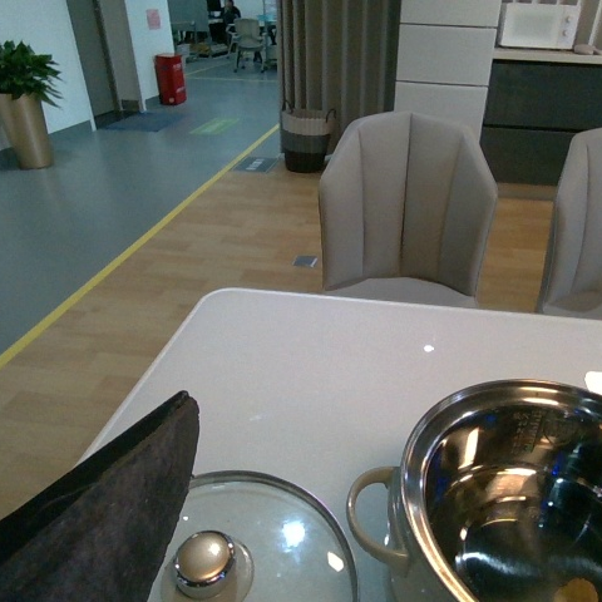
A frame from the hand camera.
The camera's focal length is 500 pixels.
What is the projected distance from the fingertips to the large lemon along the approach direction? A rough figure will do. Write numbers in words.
not found

